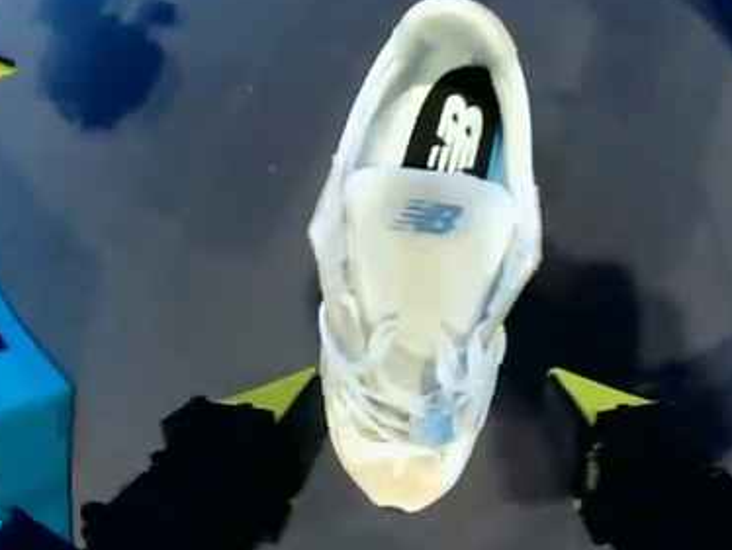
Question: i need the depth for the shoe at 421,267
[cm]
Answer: 16.8

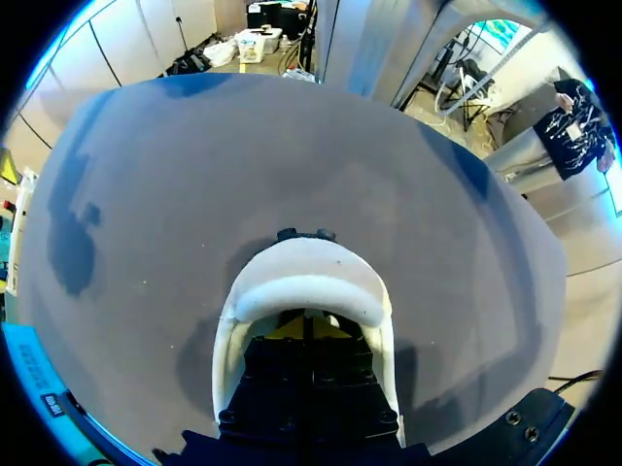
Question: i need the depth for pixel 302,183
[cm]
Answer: 18.7

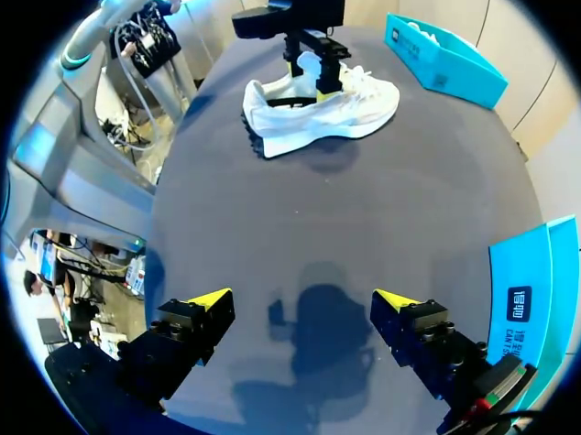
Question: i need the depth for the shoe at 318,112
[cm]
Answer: 24.1

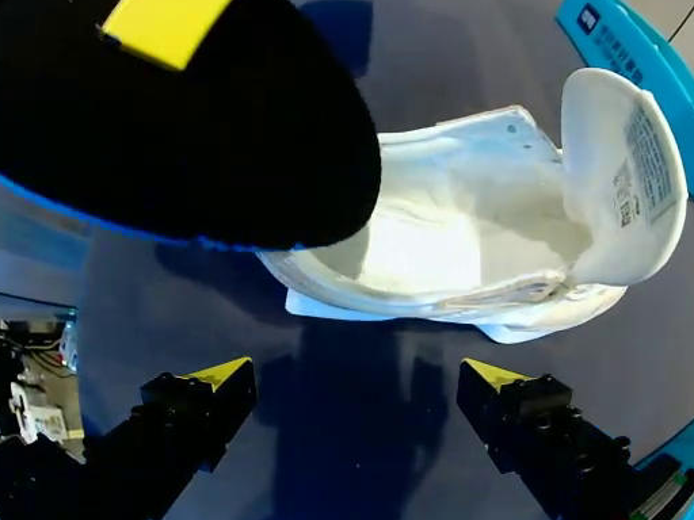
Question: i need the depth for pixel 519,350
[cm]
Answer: 18.3

